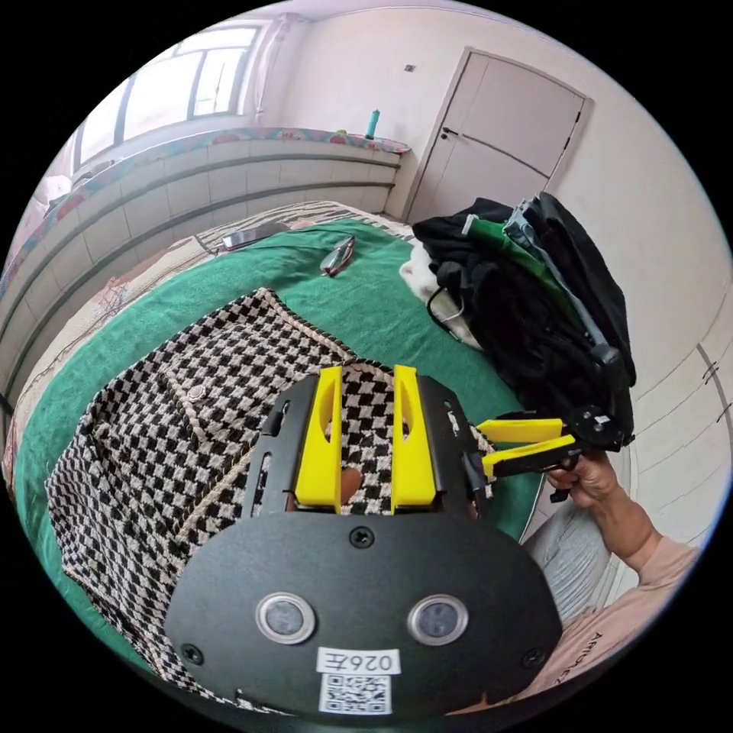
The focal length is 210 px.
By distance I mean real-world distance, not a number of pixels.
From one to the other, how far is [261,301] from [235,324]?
0.170 feet

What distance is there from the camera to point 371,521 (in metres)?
0.05

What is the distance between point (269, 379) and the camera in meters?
0.23

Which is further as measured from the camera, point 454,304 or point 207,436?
point 454,304

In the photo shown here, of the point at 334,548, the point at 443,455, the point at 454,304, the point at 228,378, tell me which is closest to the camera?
the point at 334,548

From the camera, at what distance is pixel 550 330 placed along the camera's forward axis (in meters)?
0.23

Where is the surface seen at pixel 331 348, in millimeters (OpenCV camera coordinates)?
(-48, -33, 269)

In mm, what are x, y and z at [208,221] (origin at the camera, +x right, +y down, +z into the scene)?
(-798, -756, 726)

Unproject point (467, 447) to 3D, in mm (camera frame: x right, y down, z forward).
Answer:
(39, 29, 78)

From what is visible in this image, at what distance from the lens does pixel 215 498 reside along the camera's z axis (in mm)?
150

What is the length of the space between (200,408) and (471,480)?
25.1 centimetres

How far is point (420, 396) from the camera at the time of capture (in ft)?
0.33

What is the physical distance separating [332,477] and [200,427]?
0.20 m

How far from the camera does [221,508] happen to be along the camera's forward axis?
0.15 meters

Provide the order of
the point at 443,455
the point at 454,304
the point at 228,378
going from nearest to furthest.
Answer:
the point at 443,455
the point at 228,378
the point at 454,304

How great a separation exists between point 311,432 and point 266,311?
26.4 centimetres

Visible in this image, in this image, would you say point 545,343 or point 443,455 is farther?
point 545,343

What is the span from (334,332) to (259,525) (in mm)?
303

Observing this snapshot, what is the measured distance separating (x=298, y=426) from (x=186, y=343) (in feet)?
0.88

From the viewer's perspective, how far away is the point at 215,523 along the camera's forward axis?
0.14m

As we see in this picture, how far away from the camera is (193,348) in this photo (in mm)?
230

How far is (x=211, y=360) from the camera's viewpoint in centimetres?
22.4

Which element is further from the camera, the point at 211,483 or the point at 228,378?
the point at 228,378
